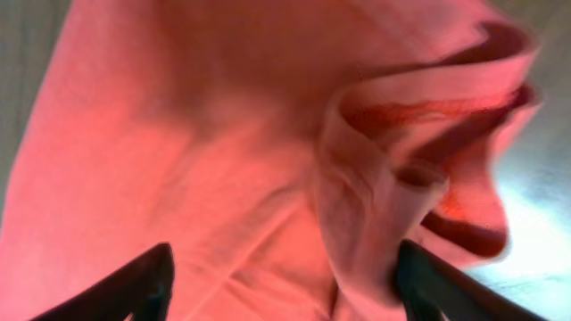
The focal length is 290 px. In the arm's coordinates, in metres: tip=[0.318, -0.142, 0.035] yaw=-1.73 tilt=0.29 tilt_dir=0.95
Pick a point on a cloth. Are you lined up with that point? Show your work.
Cloth: pixel (274, 133)
Going straight down, the gripper lands at: (308, 204)
Error right in the image ~ -0.017 m
Error up in the image ~ 0.034 m
Image right, in the arm's axes = (cos(yaw), sin(yaw)) = (cos(-1.73), sin(-1.73)) = (-0.159, -0.987)
Image up, in the arm's axes = (-sin(yaw), cos(yaw)) = (0.987, -0.159)
Move = error right * image right + error up * image up = -0.017 * (-0.159, -0.987) + 0.034 * (0.987, -0.159) = (0.036, 0.011) m
Goal = tip + move = (0.318, -0.142) + (0.036, 0.011) = (0.354, -0.131) m
Distance to move = sqrt(0.036**2 + 0.011**2) = 0.038 m
Lined up (within 0.02 m)? 0.038 >= 0.02, so no
